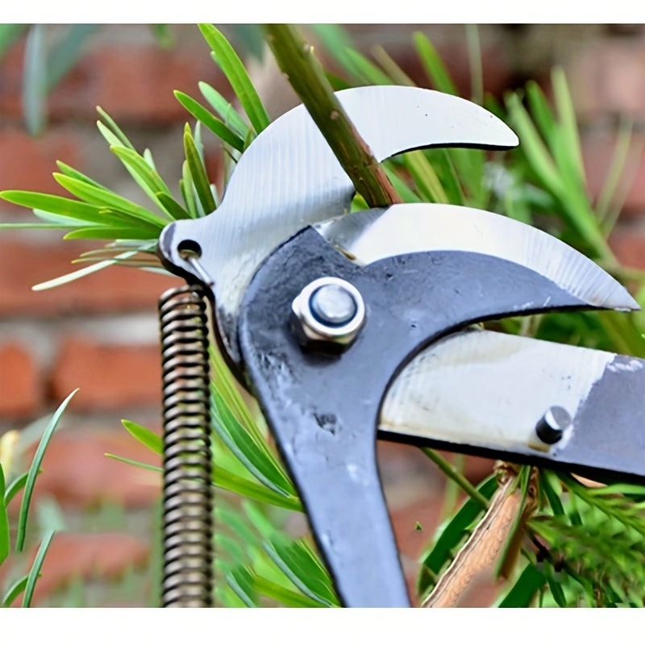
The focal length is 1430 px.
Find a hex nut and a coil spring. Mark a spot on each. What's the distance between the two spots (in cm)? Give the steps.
Hex nut: at (327, 315), depth: about 27.4 cm
Coil spring: at (185, 450), depth: about 26.6 cm
Difference across the image: about 3.6 cm
Depth difference = 27.4 - 26.6 = 0.8 cm
Straight-line distance = sqrt(difference across the image^2 + depth difference^2) = sqrt(3.6^2 + 0.8^2) = 3.7 cm
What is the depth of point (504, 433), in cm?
28.8
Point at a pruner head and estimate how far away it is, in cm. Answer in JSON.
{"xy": [381, 312], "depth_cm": 28.3}
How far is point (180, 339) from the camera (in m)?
0.271
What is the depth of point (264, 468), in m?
0.326
